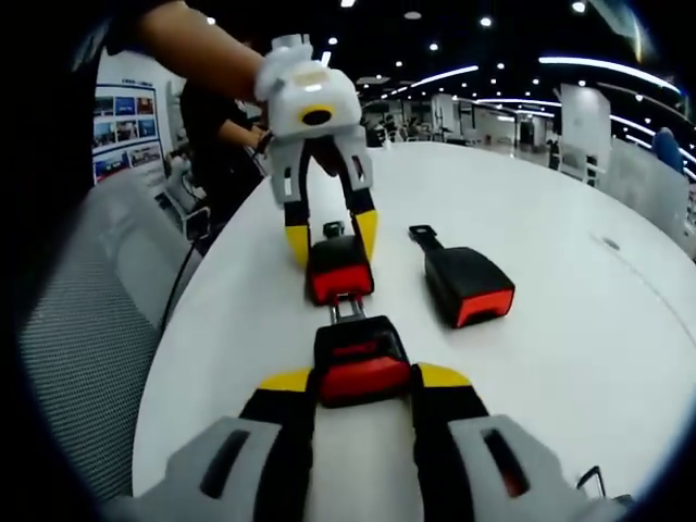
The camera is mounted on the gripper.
does the point at (276,257) sit closer to the lens than the point at (319,308) does
(yes/no) Answer: No.
Assess if the point at (278,201) is at a larger distance from the camera than the point at (405,231). (yes/no) Answer: No.
Estimate the real-world distance between the point at (311,288) and the point at (535,214). Answer: 361 mm.
At what distance from the camera does the point at (358,189) appear? Answer: 204 mm.
distance from camera to the point at (311,288)? Answer: 187 mm.
